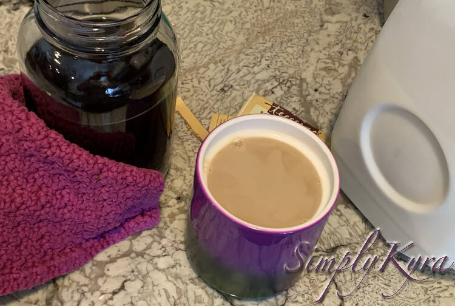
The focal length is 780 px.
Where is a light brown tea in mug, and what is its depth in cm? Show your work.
Pixel: (264, 183)
Endpoints: (208, 164), (320, 201)
Size in pixels = √((320 − 208)² + (201 − 164)²) = 118 px
Real size ≈ 7.0 cm
Distance = focal length × real size / size in pixels = 780 × 7.0 / 118 = 46.3 cm
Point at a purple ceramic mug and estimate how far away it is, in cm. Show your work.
Pixel: (244, 240)
Endpoints: (227, 293), (291, 122)
Size in pixels = √((291 − 227)² + (293 − 122)²) = 183 px
Real size ≈ 10.8 cm
Distance = focal length × real size / size in pixels = 780 × 10.8 / 183 = 46.0 cm
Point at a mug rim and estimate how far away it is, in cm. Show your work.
Pixel: (258, 227)
Endpoints: (198, 152), (336, 199)
Size in pixels = √((336 − 198)² + (199 − 152)²) = 146 px
Real size ≈ 8.3 cm
Distance = focal length × real size / size in pixels = 780 × 8.3 / 146 = 44.3 cm
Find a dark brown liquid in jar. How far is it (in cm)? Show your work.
Pixel: (107, 100)
Endpoints: (23, 73), (172, 123)
Size in pixels = √((172 − 23)² + (123 − 73)²) = 157 px
Real size ≈ 9.4 cm
Distance = focal length × real size / size in pixels = 780 × 9.4 / 157 = 46.7 cm
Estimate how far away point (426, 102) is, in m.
0.450
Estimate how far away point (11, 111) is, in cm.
44.2
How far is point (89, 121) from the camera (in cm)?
45.7
